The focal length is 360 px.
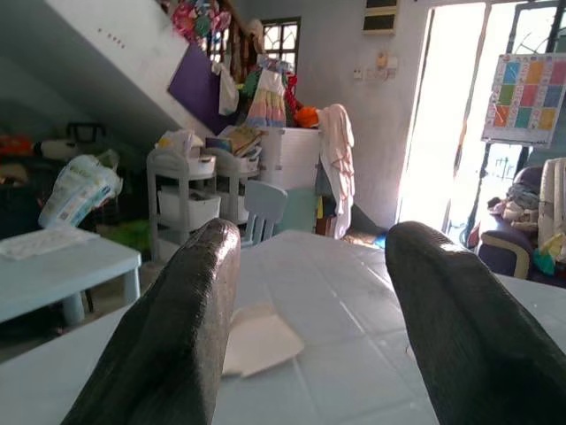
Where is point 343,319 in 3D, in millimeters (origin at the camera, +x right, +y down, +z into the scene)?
(85, 159, 503)

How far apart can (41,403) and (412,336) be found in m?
0.375

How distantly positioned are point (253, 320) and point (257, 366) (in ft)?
0.307

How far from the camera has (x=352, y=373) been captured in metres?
0.392

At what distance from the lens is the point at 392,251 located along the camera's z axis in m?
0.101

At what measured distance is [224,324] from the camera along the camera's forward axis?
0.076 meters

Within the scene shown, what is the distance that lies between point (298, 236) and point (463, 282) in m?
0.822

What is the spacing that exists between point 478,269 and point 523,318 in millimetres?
12

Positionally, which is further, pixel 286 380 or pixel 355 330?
pixel 355 330

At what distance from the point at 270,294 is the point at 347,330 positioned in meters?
0.141

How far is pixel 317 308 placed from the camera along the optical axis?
1.739ft

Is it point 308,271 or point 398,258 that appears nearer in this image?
point 398,258

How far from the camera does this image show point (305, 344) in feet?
1.436

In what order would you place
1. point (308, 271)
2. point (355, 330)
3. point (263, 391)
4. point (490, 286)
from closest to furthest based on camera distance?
1. point (490, 286)
2. point (263, 391)
3. point (355, 330)
4. point (308, 271)

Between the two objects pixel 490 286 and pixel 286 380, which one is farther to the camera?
pixel 286 380

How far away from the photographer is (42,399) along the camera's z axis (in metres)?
0.329

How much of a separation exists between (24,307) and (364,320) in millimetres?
998

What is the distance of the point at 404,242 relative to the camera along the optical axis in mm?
92

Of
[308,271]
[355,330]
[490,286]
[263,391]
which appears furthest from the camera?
[308,271]

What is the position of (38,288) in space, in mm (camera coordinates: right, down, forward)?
(-737, 250, 1080)

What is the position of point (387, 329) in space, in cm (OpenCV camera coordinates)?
(14.2, 16.8, 48.5)

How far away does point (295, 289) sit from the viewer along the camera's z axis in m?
0.590

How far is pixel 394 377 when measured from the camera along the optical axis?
38.9 cm
